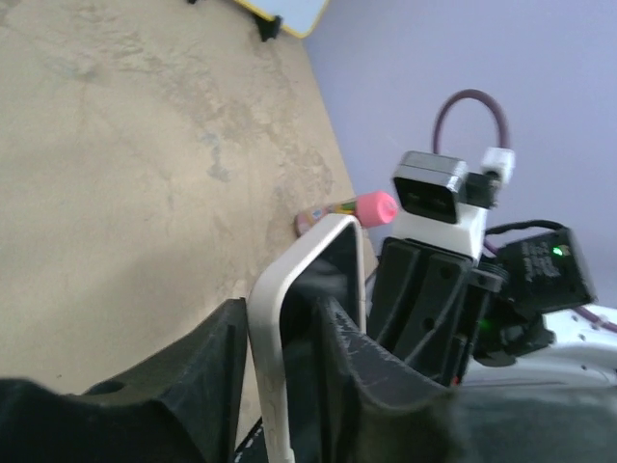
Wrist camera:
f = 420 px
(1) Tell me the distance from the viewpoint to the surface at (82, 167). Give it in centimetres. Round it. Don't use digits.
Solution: thirty-one centimetres
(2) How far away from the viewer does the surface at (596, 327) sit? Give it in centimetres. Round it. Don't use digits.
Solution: forty centimetres
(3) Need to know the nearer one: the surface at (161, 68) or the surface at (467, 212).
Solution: the surface at (467, 212)
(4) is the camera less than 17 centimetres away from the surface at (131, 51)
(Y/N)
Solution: N
